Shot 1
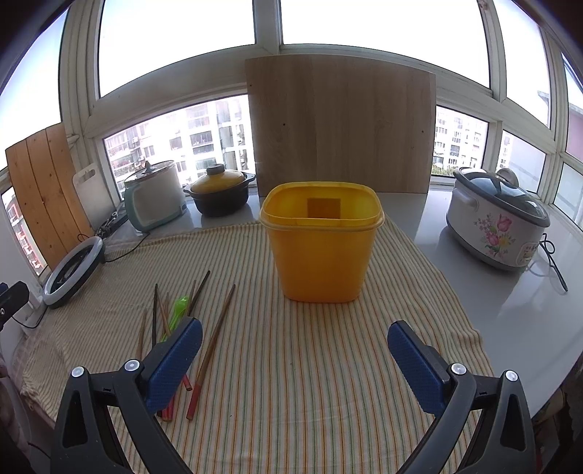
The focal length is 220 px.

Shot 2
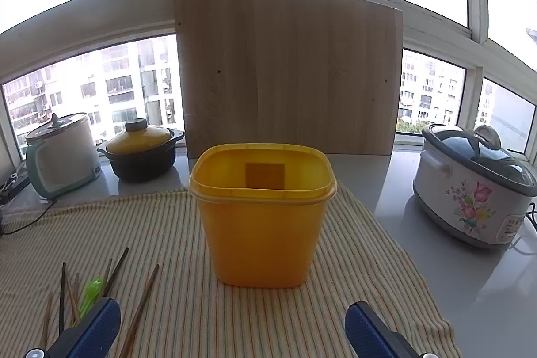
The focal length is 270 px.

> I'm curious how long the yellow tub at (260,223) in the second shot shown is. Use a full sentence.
At full length, the yellow tub at (260,223) in the second shot shown measures close to 6.8 in.
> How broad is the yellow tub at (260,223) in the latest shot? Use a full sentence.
Measured across, the yellow tub at (260,223) in the latest shot comes to 4.7 in.
